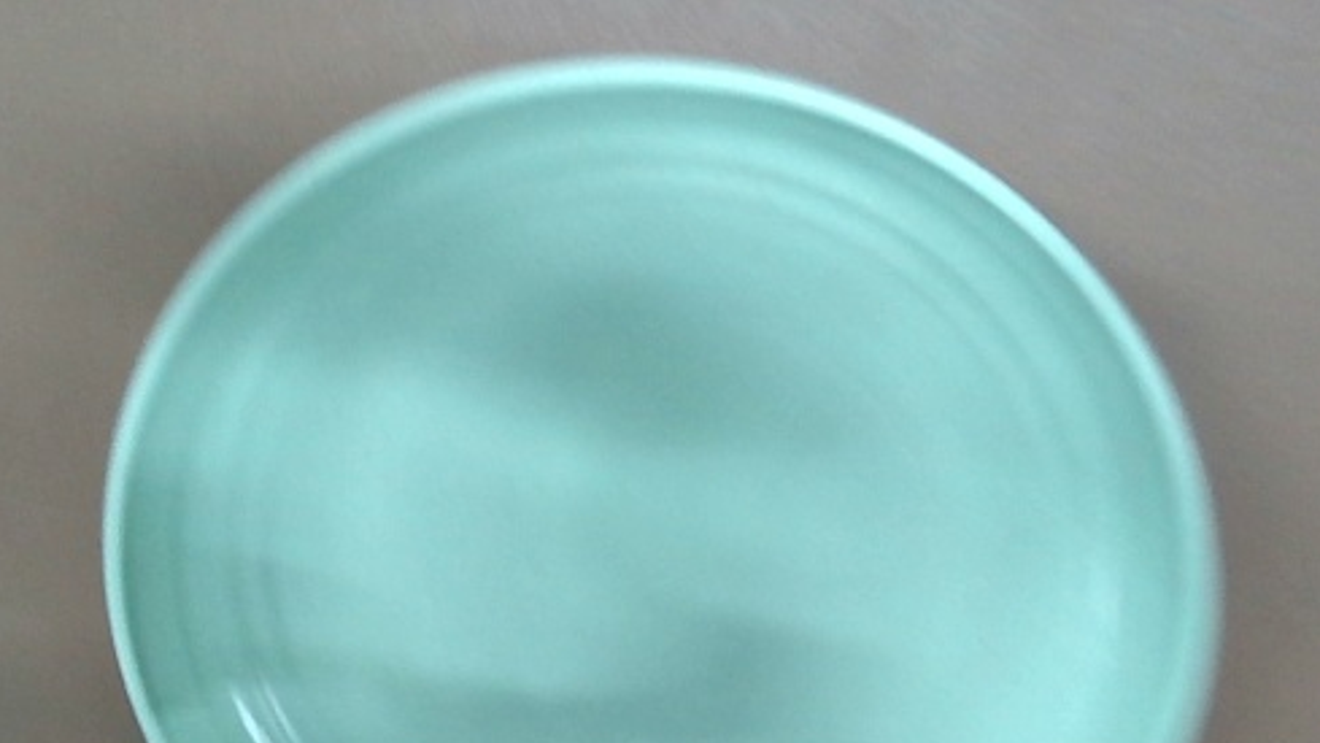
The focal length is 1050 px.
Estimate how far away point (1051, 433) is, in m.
0.184
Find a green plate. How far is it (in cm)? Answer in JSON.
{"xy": [641, 433], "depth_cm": 19.5}
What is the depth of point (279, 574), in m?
0.206
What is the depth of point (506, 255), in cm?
18.3
